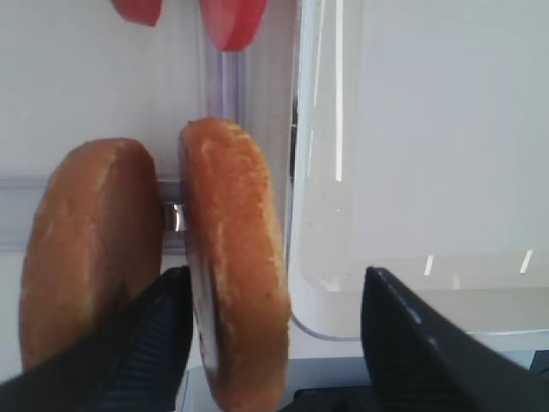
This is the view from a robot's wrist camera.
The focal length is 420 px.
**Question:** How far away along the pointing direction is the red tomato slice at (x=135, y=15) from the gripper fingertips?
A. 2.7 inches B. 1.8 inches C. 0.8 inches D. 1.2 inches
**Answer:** C

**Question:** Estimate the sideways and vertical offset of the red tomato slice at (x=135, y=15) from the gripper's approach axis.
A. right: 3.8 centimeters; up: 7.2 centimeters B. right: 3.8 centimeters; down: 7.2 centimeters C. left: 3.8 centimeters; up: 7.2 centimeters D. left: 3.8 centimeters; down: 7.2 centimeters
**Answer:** C

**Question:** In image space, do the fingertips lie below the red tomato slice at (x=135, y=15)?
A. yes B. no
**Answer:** A

